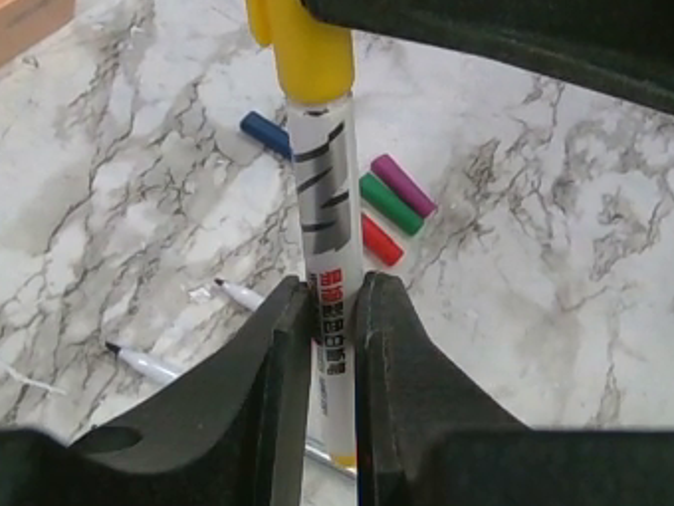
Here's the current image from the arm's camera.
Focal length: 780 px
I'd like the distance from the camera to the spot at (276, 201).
15.7 inches
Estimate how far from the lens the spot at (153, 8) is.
16.6 inches
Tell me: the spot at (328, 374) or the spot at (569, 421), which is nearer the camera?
the spot at (328, 374)
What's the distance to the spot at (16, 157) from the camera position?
14.2 inches
